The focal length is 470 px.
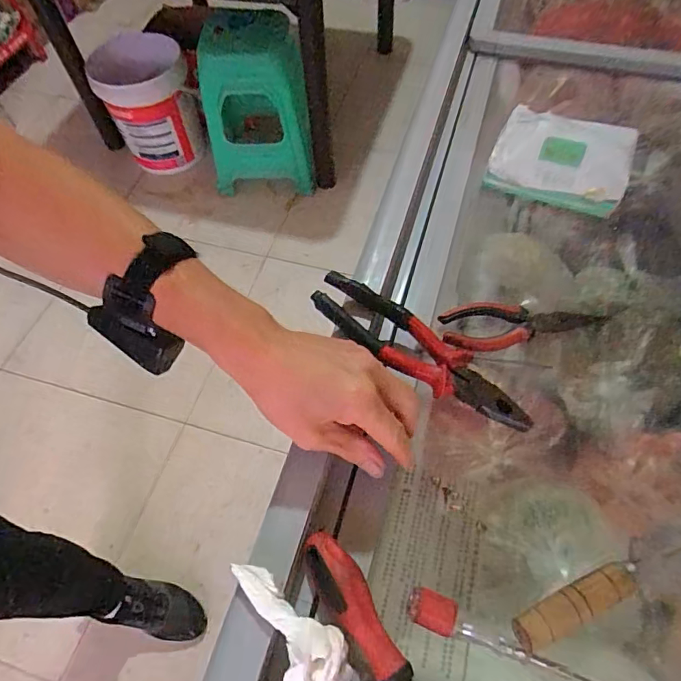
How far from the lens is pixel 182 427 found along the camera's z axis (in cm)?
123.8

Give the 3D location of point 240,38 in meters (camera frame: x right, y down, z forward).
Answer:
(-0.292, -0.880, 1.379)

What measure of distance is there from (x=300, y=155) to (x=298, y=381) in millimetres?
1385

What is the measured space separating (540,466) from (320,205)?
4.263 ft

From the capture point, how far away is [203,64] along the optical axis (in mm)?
1497

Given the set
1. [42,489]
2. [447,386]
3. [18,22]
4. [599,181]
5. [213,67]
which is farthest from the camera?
[18,22]

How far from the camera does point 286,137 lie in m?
1.513

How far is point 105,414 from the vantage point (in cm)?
126.7

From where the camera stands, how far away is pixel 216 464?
1.195m

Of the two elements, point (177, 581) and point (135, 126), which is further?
point (135, 126)

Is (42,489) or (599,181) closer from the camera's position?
(599,181)

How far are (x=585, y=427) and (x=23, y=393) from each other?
1.376 m

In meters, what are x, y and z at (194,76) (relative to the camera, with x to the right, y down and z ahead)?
(-0.477, -0.861, 1.546)

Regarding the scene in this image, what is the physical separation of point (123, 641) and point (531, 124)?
118.6 centimetres

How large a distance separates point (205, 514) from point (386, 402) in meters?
0.943

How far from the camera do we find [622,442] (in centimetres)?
53.1

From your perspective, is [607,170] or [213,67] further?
[213,67]

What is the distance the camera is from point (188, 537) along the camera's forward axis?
1.095 metres

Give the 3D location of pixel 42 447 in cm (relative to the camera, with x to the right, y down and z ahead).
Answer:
(-77.2, 27.7, 122.7)

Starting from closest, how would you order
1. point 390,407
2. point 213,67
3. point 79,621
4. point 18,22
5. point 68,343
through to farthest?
point 390,407, point 79,621, point 68,343, point 213,67, point 18,22

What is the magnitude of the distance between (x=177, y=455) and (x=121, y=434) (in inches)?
6.68

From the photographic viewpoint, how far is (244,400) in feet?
4.101

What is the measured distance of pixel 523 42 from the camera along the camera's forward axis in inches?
25.47
